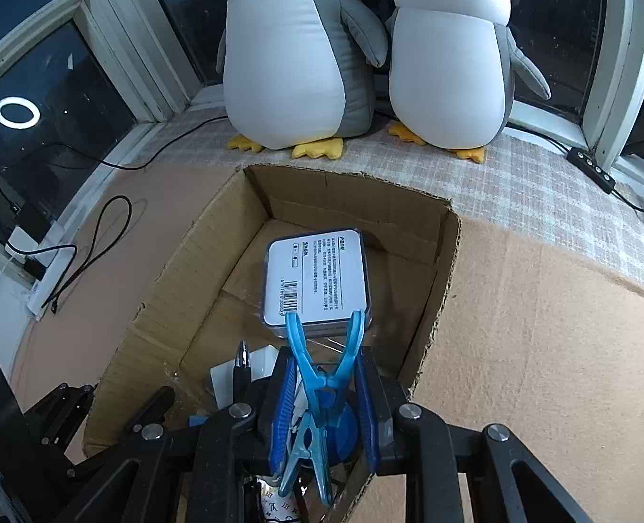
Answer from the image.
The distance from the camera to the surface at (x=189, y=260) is 7.9 inches.
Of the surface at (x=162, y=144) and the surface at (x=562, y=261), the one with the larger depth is the surface at (x=162, y=144).
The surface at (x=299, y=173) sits 8.0 inches from the camera.
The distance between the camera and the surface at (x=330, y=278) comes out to 7.3 inches.
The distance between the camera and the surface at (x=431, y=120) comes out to 9.4 inches.
